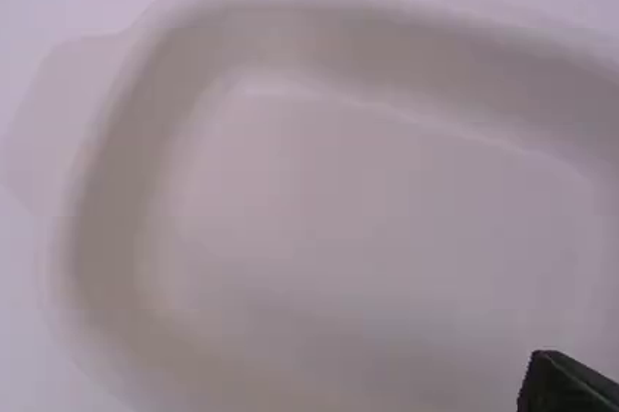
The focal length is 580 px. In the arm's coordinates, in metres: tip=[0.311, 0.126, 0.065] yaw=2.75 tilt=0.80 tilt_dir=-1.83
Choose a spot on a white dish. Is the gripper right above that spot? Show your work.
White dish: at (393, 2)
Going straight down, the gripper lands at: (294, 383)
Offset right in the picture ≈ 0.039 m
Offset up in the picture ≈ 0.116 m
Picture right, in the arm's axes = (cos(yaw), sin(yaw)) = (cos(2.75), sin(2.75)) = (-0.924, 0.382)
Picture up, in the arm's axes = (-sin(yaw), cos(yaw)) = (-0.382, -0.924)
Move = offset right × picture right + offset up × picture up = 0.039 × (-0.924, 0.382) + 0.116 × (-0.382, -0.924) = (-0.080, -0.092) m
Goal = tip + move = (0.311, 0.126) + (-0.080, -0.092) = (0.231, 0.034) m
Length of the move = √((-0.080)² + (-0.092)²) = 0.122 m
Lined up (within 0.02 m)? 0.122 ≥ 0.02, so no
